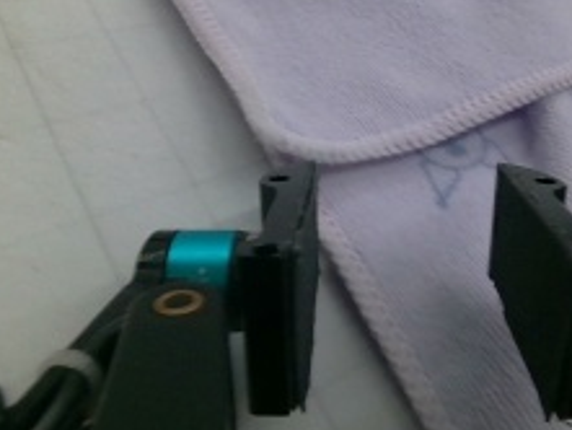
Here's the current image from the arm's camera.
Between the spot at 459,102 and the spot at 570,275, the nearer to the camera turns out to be the spot at 570,275.
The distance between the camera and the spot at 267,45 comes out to 5.3 in.
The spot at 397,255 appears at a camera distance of 3.9 in.
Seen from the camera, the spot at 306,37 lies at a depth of 5.6 in.
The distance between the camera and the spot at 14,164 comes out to 4.4 in.
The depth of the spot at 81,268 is 4.1 in.
